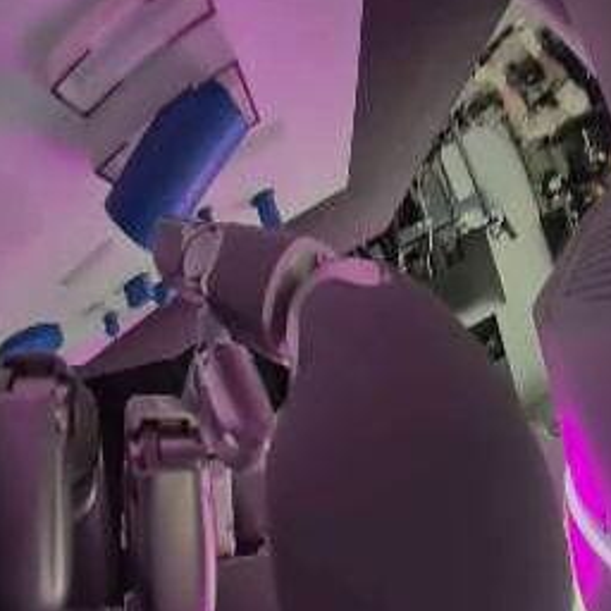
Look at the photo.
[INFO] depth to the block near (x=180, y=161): 11.4 cm
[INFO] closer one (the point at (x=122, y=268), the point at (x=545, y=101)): the point at (x=122, y=268)
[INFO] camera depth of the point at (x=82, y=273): 20.0 cm
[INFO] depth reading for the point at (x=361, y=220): 54.4 cm
